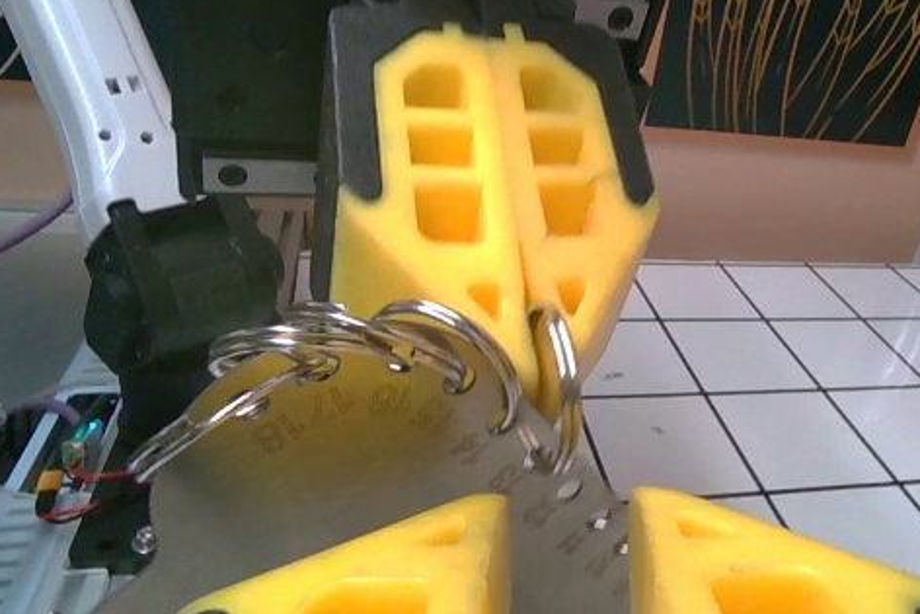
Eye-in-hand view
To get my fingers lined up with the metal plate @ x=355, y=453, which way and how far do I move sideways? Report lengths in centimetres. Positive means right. -2.8
